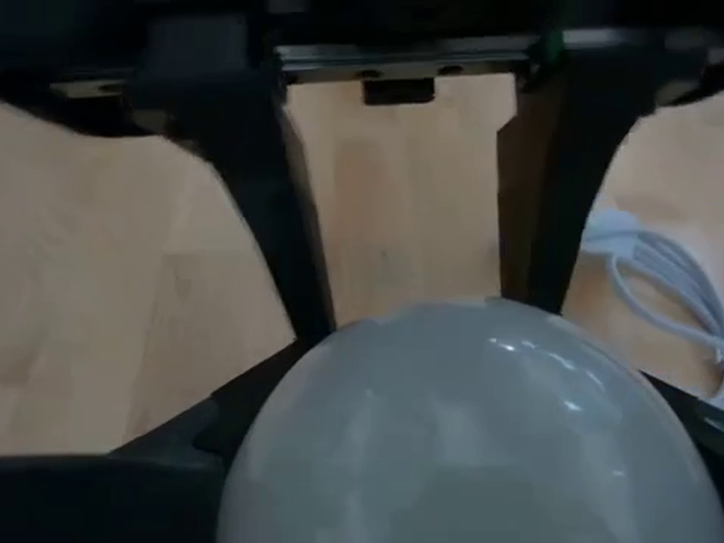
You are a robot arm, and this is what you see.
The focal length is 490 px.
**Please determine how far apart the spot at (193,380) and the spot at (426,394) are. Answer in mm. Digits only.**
173

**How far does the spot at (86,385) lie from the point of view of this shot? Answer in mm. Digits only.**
207

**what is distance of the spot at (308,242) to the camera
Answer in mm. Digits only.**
117

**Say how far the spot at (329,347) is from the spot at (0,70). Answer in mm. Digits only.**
88

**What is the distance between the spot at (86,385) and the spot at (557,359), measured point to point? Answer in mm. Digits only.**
203

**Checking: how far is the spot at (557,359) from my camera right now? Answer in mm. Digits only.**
62

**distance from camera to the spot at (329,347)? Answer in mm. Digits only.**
75

